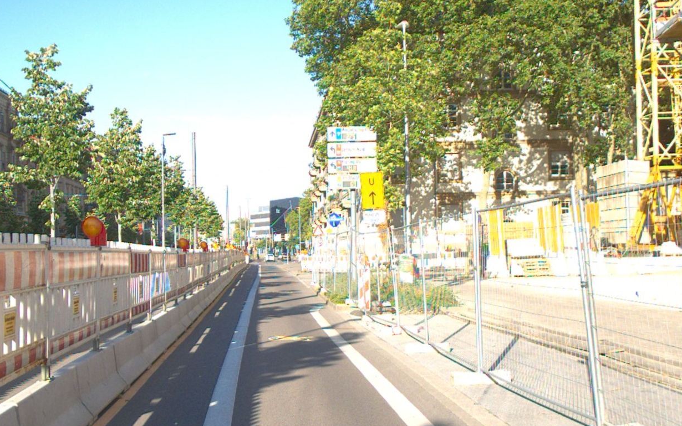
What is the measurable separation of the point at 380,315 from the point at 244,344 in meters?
7.62

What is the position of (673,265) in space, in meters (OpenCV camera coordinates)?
(14.07, 2.13, 39.03)

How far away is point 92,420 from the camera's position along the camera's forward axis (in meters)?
7.70

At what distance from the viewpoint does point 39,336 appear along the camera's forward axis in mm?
6641

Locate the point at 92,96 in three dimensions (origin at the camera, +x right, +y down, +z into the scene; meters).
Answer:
(-5.78, -2.59, 20.60)

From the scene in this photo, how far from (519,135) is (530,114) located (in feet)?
5.05

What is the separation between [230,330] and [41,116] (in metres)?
6.47

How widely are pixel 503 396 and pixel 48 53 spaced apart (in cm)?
1450

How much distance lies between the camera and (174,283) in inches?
679

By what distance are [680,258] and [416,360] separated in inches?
1127

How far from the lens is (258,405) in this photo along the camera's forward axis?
9.34 m

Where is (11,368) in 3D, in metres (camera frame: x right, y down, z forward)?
(-2.20, 0.99, 5.82)

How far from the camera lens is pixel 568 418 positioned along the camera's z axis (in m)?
8.62

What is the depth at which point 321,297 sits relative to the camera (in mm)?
31945

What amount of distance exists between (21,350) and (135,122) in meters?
24.8

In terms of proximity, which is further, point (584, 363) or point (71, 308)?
point (584, 363)

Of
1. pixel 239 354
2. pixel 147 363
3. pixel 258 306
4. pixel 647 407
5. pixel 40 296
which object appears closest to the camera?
pixel 40 296

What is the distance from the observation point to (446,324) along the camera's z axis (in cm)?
1978

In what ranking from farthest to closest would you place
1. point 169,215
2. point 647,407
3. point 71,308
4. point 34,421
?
point 169,215 → point 647,407 → point 71,308 → point 34,421

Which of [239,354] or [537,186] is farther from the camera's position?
[537,186]

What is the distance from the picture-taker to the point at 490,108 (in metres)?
51.2

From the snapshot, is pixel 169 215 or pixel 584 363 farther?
pixel 169 215

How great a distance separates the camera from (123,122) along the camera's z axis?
2997cm
